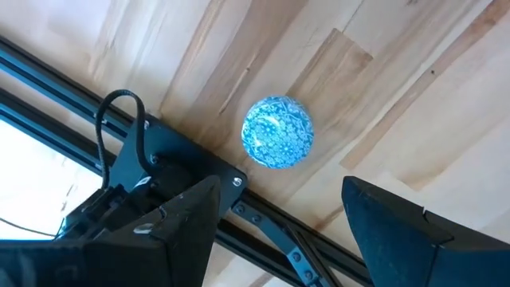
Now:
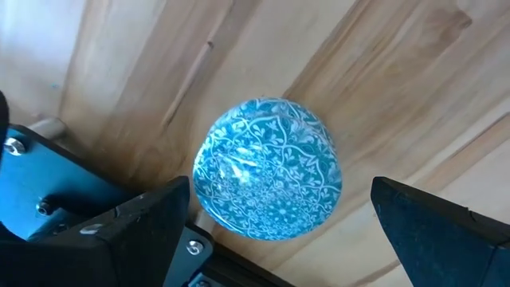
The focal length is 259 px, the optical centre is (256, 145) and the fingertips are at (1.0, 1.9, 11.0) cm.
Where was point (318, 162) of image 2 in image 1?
[301, 122]
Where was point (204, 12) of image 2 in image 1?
[245, 54]
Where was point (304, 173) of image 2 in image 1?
[295, 127]
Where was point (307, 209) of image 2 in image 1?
[297, 146]
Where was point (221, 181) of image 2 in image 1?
[256, 134]
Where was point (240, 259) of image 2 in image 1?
[262, 199]
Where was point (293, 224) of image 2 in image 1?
[291, 156]
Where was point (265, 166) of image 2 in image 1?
[277, 125]
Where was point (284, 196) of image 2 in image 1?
[286, 140]
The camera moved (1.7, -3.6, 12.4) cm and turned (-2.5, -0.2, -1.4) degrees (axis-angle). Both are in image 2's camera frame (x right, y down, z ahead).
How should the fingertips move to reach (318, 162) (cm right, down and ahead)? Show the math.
Match in image 1: (301, 122)
Lens distortion: small
With the camera's turn undone = (301, 122) rotated by (2.5, 0.2, 1.4) degrees = (303, 112)
Disparity in y = 112 - 162 = -50 px
Pixels from centre = 112 - 145 = -33 px
Depth = (focal length * move down - pixels from centre * move ahead) / disparity = (259 * (-3.6) - (-33) * 12.4) / (-50) = (-932.4 - (-409.2)) / (-50) = -523.2 / (-50) = 10.5 cm
Right of the camera = (x - centre x) * depth / focal length = (318 - 256) * 10.5 / 259 = 2.5 cm
Down from the camera = (y - centre y) * depth / focal length = (162 - 145) * 10.5 / 259 = 0.7 cm
From the fingertips = (right, down, depth) - fingertips = (2.5, 0.7, 10.5) - (1.0, 1.9, 11.0) = (1.5, -1.2, -0.5) cm
Would closing now pinch that exact spot? maybe
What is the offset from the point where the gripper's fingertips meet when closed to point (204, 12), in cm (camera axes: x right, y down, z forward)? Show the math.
Match in image 1: (245, 54)
Lens distortion: small
With the camera's turn undone = (245, 54) rotated by (2.5, 0.2, 1.4) degrees = (248, 41)
Disparity in x = 248 - 204 = 44 px
Pixels from centre = 248 - 256 = -8 px
Depth = (focal length * move right - pixels from centre * move ahead) / disparity = (259 * 1.7 - (-8) * 12.4) / 44 = (440.3 - (-99.2)) / 44 = 539.5 / 44 = 12.3 cm
Right of the camera = (x - centre x) * depth / focal length = (204 - 256) * 12.3 / 259 = -2.5 cm
Down from the camera = (y - centre y) * depth / focal length = (12 - 145) * 12.3 / 259 = -6.3 cm
From the fingertips = (right, down, depth) - fingertips = (-2.5, -6.3, 12.3) - (1.0, 1.9, 11.0) = (-3.5, -8.2, 1.3) cm
Would closing now pinch that exact spot? no
